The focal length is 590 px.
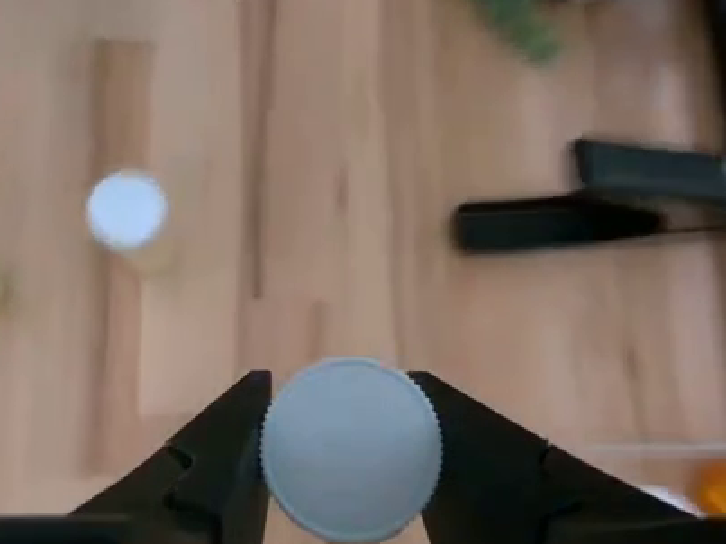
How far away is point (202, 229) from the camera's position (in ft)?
0.85

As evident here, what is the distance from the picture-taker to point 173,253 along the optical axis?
249 mm

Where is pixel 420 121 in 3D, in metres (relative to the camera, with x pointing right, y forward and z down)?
(0.027, 0.295, -0.074)

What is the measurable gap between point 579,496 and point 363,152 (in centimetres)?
23.7

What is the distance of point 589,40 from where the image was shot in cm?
32.7

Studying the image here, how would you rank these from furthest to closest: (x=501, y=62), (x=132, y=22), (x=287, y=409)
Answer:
(x=501, y=62)
(x=132, y=22)
(x=287, y=409)

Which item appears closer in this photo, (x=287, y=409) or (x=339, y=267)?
(x=287, y=409)

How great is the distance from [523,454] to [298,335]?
0.625 feet

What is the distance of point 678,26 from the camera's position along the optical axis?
1.121 feet

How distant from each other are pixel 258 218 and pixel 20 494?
15.4 cm

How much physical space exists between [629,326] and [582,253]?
0.04 meters

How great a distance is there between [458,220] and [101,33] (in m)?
0.19

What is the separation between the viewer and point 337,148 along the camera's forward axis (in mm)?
283

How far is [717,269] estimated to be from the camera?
0.31 meters

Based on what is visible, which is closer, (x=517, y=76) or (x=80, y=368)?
(x=80, y=368)

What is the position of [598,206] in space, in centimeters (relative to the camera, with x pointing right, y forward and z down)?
(10.8, 28.6, -3.0)

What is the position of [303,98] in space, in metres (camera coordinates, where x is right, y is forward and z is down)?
(-0.030, 0.285, -0.084)

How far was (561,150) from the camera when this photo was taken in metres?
0.31

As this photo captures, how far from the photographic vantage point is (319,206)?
274 mm

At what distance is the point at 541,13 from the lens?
323 mm

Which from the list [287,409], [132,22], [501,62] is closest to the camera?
[287,409]

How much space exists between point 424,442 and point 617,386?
0.23m
